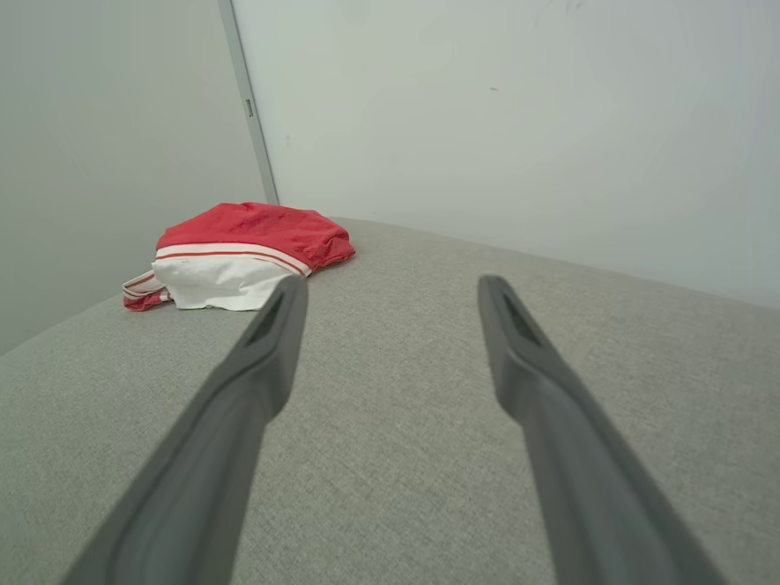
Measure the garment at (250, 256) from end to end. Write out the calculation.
True span ≈ 20.0 cm
Edges: (156, 257), (350, 255)
Span in pixels = √((350 - 156)² + (257 - 255)²) = 194 px
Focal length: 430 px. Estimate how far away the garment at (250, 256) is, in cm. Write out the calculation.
Distance = focal length · true span / span in pixels = 430 · 20.0 / 194 = 44.3 cm
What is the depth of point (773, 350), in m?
0.290
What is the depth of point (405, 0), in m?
0.632
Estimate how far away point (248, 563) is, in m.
0.208
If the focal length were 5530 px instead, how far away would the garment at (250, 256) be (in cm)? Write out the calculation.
Distance = focal length · true span / span in pixels = 5530 · 20.0 / 194 = 570.1 cm
